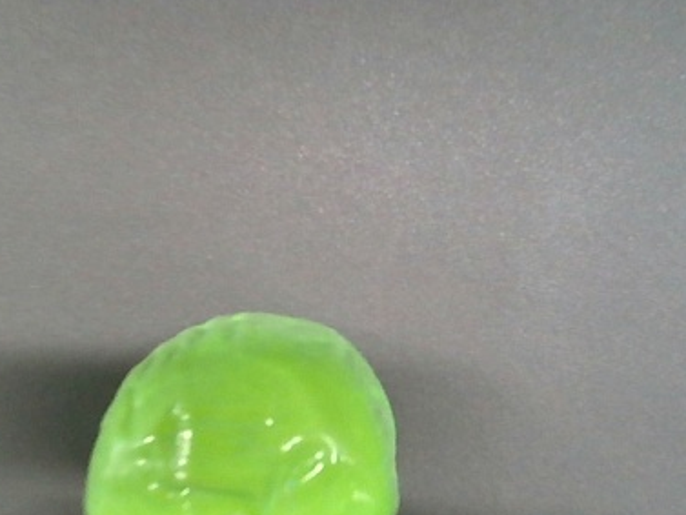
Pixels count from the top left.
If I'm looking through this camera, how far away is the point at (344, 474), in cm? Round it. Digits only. 12
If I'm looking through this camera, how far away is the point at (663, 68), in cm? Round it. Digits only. 20
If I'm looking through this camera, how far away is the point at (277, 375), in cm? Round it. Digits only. 13
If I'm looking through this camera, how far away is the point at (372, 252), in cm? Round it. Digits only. 19
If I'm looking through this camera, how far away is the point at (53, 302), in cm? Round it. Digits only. 19
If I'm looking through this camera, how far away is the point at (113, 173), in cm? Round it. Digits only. 19
